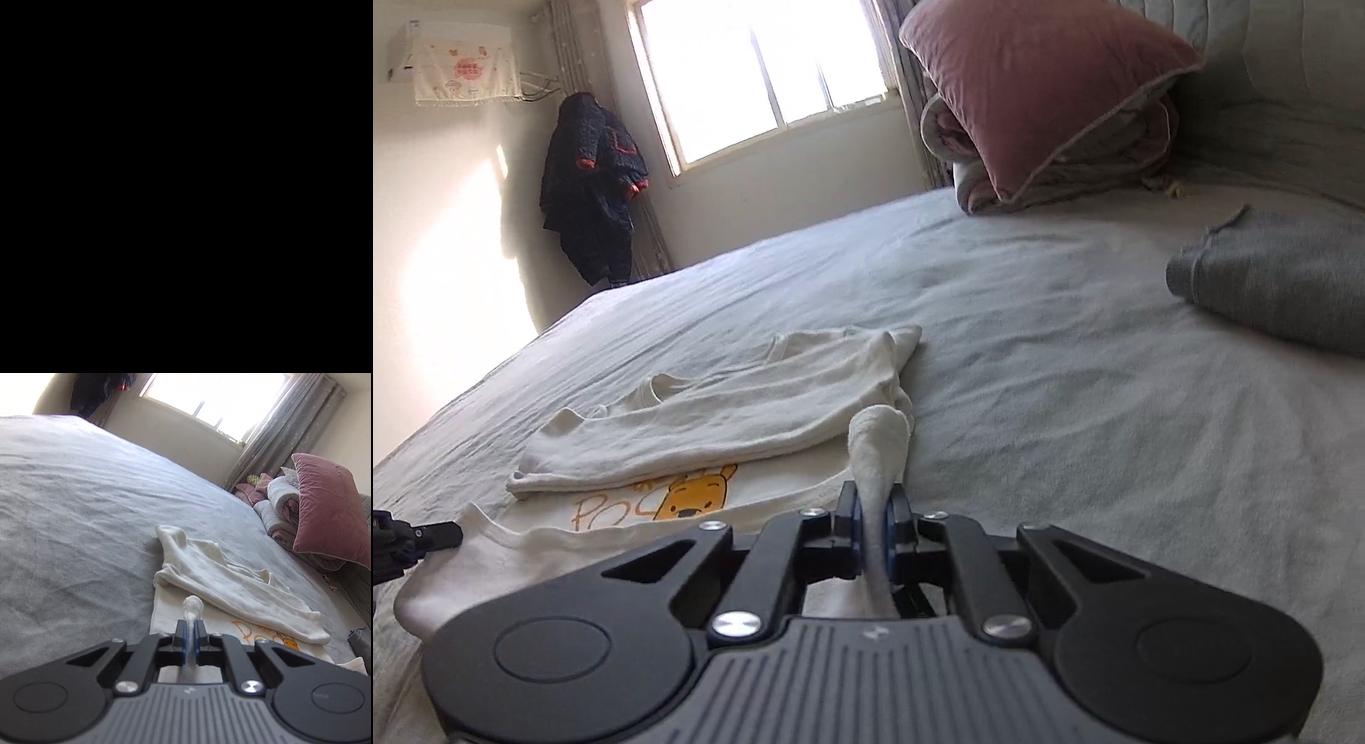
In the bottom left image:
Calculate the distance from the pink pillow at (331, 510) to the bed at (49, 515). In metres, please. 0.936 metres
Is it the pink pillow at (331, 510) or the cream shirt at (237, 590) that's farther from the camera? the pink pillow
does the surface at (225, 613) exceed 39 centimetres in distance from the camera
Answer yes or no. no
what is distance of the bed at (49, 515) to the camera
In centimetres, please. 23.1 centimetres
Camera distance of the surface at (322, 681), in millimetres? 52 millimetres
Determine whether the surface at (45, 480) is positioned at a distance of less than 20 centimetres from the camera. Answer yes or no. no
